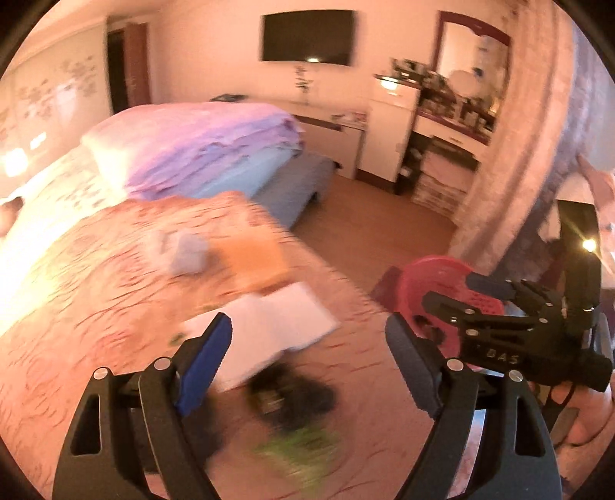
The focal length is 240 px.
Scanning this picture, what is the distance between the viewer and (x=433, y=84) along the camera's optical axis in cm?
112.4

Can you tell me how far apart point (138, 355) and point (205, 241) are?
0.138 metres

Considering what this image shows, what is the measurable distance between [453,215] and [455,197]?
12.5 cm

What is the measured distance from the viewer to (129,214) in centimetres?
32.9

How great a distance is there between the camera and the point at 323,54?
4.603 ft

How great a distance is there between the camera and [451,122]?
3.430 feet

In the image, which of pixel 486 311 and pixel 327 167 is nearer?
pixel 486 311

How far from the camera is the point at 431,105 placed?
114.8 cm

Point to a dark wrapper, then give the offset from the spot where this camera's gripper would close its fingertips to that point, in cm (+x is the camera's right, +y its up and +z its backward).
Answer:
(291, 396), offset (-1.2, -7.3, -3.0)

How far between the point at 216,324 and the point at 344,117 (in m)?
1.694

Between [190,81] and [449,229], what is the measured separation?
3528mm

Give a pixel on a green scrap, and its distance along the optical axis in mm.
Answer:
(300, 450), 124 mm

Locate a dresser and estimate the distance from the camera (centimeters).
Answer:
(391, 130), 126.8 centimeters

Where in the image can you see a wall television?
[307,37]

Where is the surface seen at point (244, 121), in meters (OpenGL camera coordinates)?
(-0.243, 0.520, -0.786)

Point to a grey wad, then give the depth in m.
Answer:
[188,253], 0.221 m

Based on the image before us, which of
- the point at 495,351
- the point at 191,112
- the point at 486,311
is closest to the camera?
the point at 495,351

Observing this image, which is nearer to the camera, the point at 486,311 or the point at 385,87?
the point at 486,311

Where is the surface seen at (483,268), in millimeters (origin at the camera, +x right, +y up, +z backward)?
(644, -44, -692)

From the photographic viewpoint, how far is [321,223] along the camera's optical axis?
4.137 feet

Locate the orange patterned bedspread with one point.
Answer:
[96, 307]

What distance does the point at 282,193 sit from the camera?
964 mm

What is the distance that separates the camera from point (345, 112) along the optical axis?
1.617 metres
